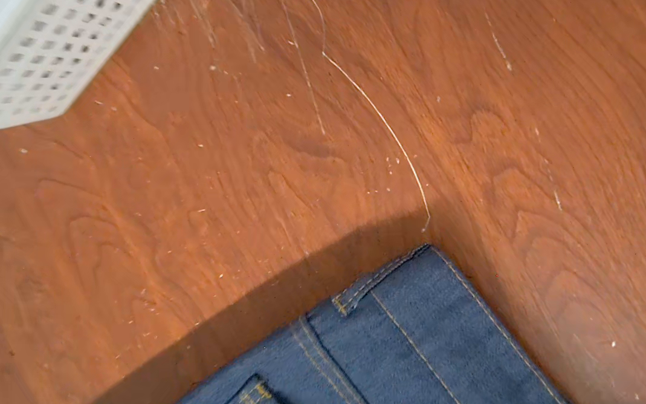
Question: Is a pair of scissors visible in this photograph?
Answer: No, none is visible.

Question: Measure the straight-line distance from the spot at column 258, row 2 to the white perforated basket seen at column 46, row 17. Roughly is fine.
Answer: approx. 4 inches

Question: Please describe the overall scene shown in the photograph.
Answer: A folded blue denim garment with contrasting stitching lies on a reddish-brown surface with a wood-grain pattern. Part of a white plastic container with square holes enters at the upper left. The surface bears several scratches and pale marks.

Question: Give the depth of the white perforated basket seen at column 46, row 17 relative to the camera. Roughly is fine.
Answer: approx. 8 inches

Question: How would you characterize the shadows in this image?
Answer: A soft-edged shadow falls on the surface along the upper left side of the folded fabric.

